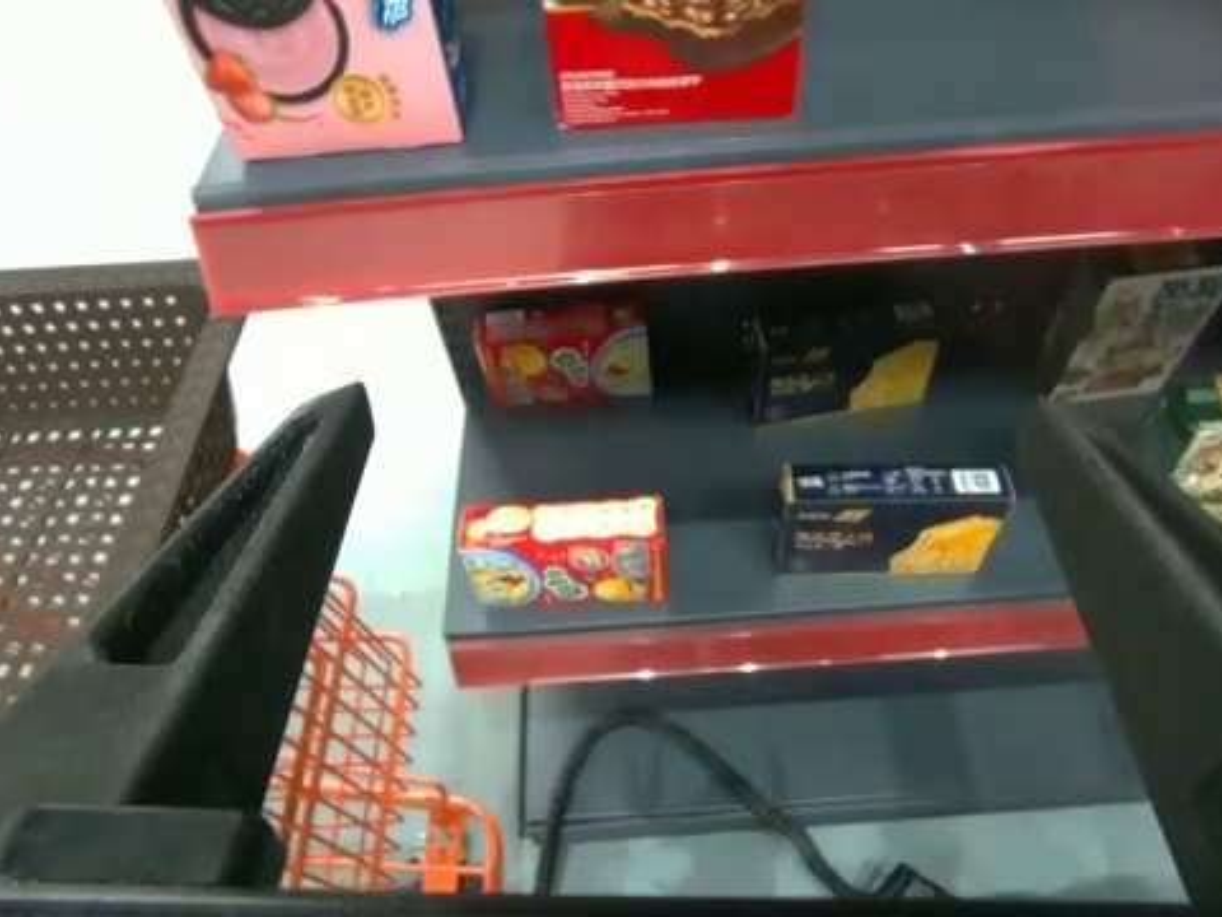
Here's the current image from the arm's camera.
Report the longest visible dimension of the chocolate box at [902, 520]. 0.168 meters.
